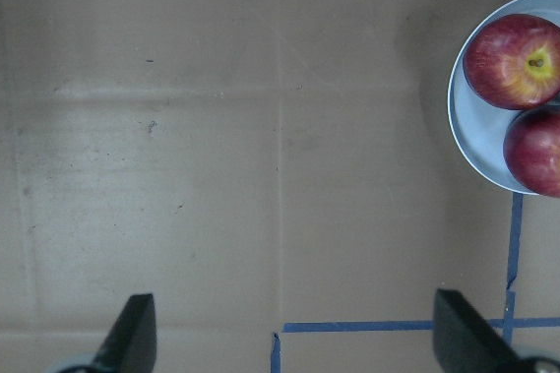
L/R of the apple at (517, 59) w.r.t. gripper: Right
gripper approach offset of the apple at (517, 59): 208 mm
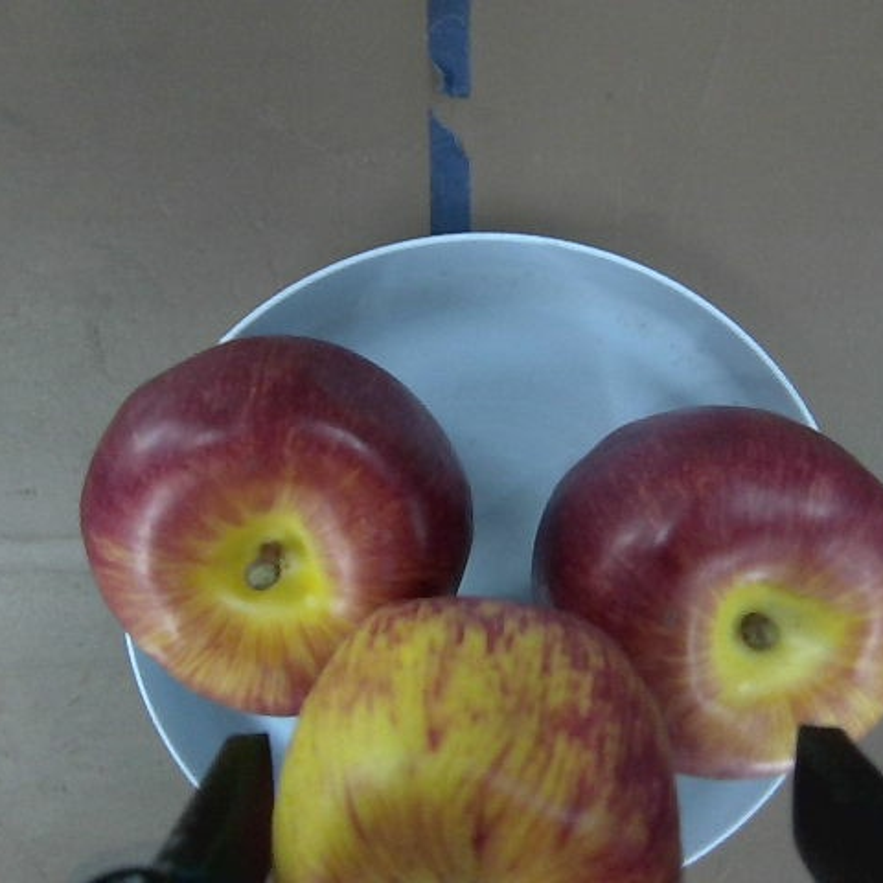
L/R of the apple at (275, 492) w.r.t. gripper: Left
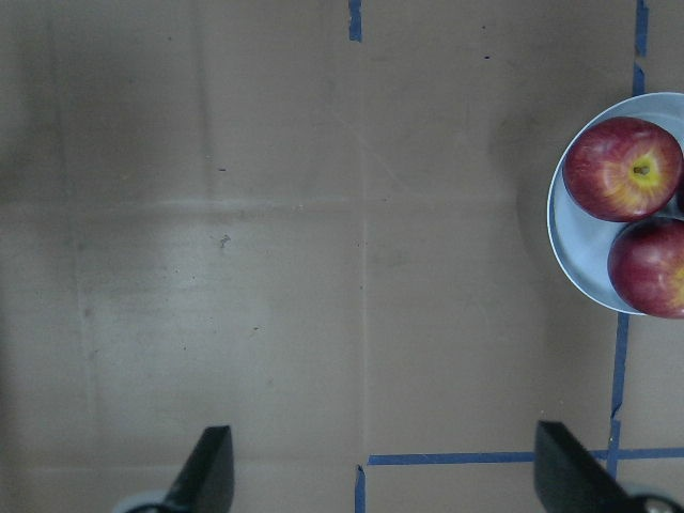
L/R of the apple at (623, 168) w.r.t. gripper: Right
